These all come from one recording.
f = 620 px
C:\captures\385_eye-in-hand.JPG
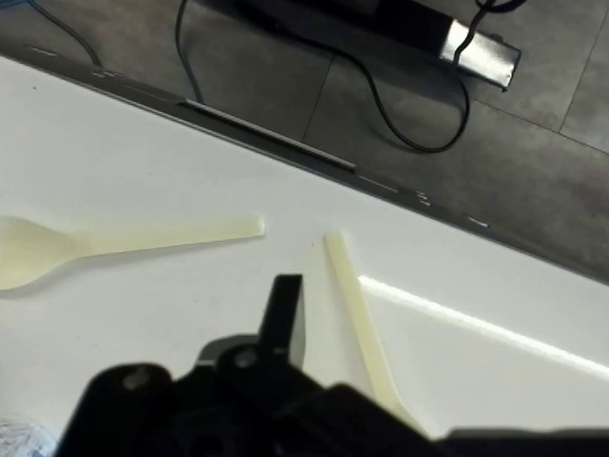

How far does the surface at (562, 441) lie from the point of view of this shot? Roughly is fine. Roughly 9 cm.
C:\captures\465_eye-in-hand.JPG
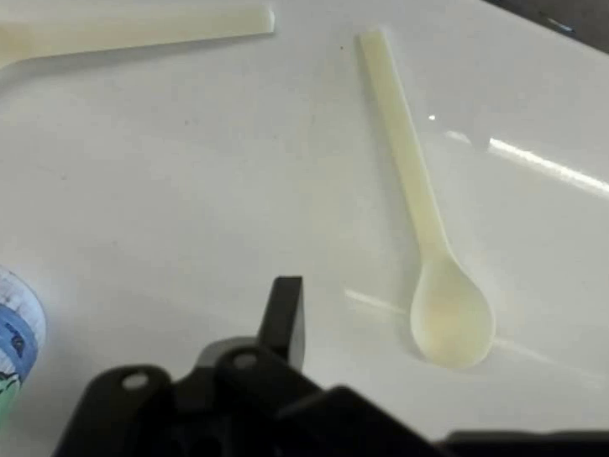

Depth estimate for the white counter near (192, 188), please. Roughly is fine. Roughly 26 cm.
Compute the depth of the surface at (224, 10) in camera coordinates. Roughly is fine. Roughly 23 cm.
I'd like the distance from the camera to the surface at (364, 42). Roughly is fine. Roughly 23 cm.
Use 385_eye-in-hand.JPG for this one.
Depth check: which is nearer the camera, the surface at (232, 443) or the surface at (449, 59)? The surface at (232, 443).
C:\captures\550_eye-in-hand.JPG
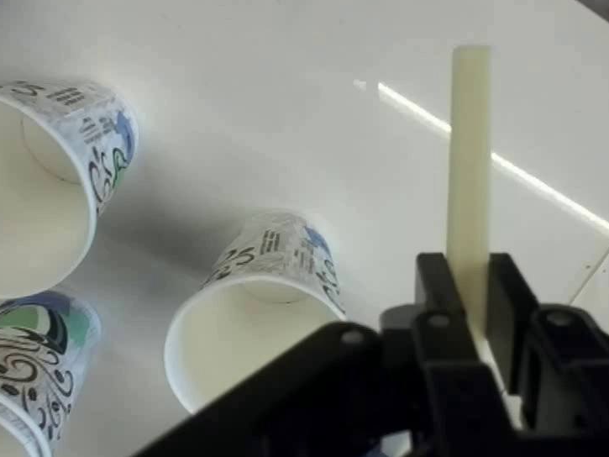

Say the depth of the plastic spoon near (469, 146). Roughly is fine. Roughly 16 cm.
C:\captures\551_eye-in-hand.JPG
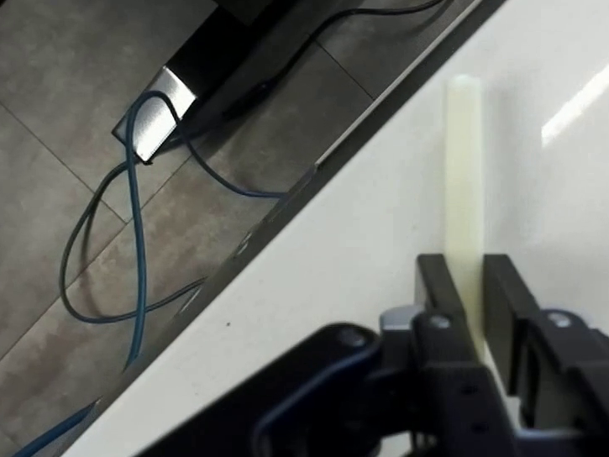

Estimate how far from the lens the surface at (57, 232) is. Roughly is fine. Roughly 115 cm.
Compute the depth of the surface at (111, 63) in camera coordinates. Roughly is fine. Roughly 109 cm.
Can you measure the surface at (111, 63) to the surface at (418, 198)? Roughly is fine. Roughly 100 cm.
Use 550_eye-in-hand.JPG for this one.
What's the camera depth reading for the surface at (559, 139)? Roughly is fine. Roughly 35 cm.
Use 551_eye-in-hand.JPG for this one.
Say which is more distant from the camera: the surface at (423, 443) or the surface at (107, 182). The surface at (107, 182).
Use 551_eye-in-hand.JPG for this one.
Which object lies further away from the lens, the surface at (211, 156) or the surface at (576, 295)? The surface at (211, 156).
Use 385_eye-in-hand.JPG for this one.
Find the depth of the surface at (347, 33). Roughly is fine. Roughly 116 cm.
